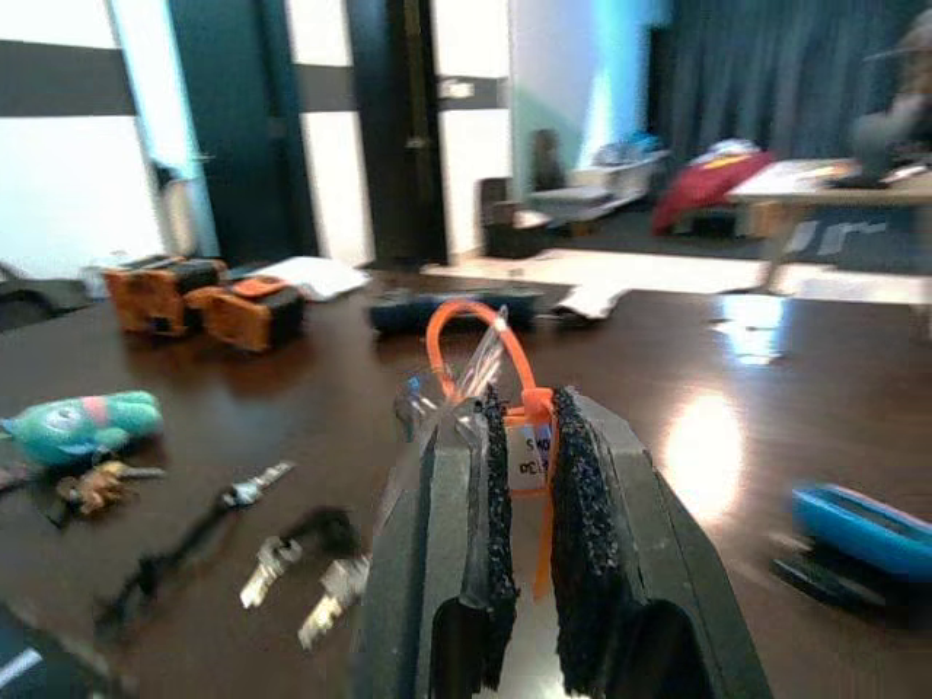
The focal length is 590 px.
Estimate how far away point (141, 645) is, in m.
0.27
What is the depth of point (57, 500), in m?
0.38
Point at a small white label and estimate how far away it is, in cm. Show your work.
Location: (529, 444)
Edges: (528, 425), (528, 490)
Apparent size = 490 − 425 = 65 px
Actual size ≈ 1.2 cm
Depth = focal length × actual size / apparent size = 590 × 1.2 / 65 = 10.9 cm
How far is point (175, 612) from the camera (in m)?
0.28
